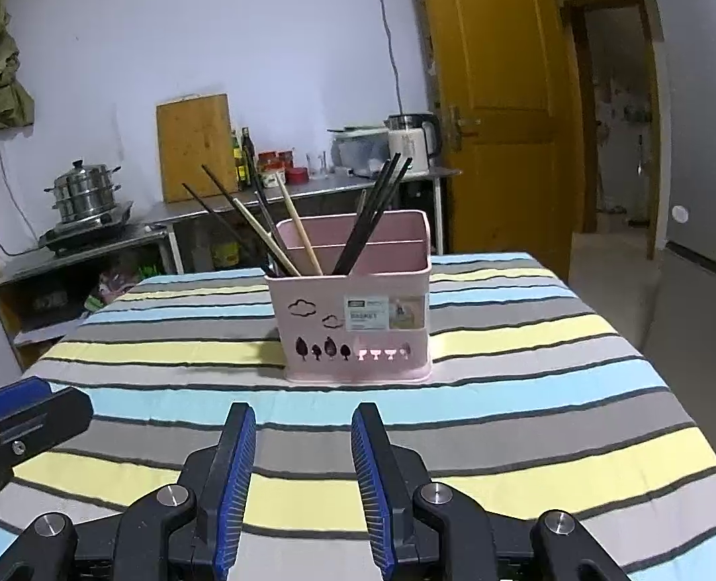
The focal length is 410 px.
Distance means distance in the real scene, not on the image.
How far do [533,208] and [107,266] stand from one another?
6.262ft

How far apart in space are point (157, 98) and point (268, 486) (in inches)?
68.02

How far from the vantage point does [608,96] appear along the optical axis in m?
2.982

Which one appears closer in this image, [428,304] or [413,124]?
[428,304]

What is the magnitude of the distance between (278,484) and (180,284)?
53.9 cm

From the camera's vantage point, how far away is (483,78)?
1581 mm

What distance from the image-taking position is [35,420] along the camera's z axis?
0.349 ft

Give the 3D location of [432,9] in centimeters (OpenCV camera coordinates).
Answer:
(34.8, -116.1, 140.6)

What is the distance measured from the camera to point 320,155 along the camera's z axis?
5.846 ft

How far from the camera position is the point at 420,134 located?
4.776ft

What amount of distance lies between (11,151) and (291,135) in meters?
1.293

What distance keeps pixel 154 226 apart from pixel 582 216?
318.0 centimetres

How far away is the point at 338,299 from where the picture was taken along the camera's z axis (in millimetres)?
356

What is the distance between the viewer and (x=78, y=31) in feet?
4.023

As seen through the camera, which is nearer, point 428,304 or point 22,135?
point 428,304

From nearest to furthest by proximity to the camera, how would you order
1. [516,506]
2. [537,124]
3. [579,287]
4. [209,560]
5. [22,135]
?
[209,560] → [516,506] → [22,135] → [537,124] → [579,287]

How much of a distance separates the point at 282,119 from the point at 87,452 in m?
1.662

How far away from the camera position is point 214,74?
152.6 cm

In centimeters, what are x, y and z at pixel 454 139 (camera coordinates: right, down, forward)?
(41.6, -62.8, 162.4)

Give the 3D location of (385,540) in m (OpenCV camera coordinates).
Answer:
(0.007, 0.047, 0.069)

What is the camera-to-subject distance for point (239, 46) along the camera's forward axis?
4.987 ft

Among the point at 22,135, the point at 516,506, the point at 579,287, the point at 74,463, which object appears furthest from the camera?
the point at 579,287

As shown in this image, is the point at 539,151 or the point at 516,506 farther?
the point at 539,151
